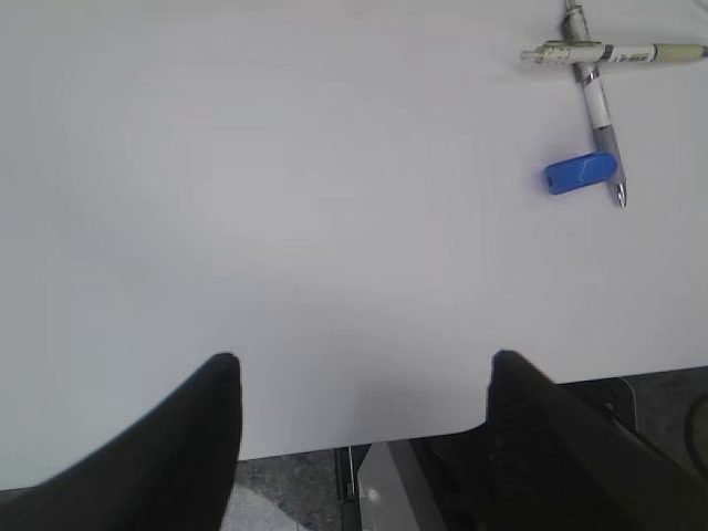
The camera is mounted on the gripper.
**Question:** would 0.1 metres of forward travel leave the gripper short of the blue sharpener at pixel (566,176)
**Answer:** yes

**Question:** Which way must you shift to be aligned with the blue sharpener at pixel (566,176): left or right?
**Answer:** The blue sharpener at pixel (566,176)? right.

